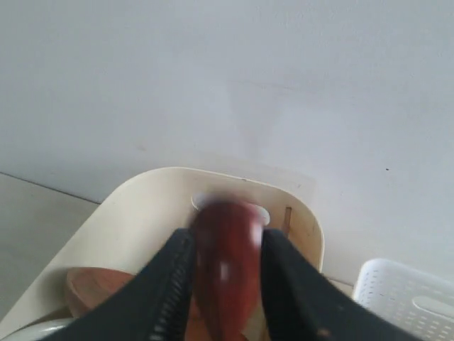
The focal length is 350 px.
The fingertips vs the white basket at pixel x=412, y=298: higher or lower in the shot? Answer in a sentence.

In the shot, the fingertips appear higher than the white basket at pixel x=412, y=298.

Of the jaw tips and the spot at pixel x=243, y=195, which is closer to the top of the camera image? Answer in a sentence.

The spot at pixel x=243, y=195 is nearer the top of the camera image than the jaw tips.

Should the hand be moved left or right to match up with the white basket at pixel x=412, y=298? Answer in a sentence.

To center on the white basket at pixel x=412, y=298, the arm must translate right.

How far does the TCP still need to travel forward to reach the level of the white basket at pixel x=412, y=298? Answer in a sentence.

In the pointing direction, the distance still to close between the jaws and the white basket at pixel x=412, y=298 is 13.1 cm.

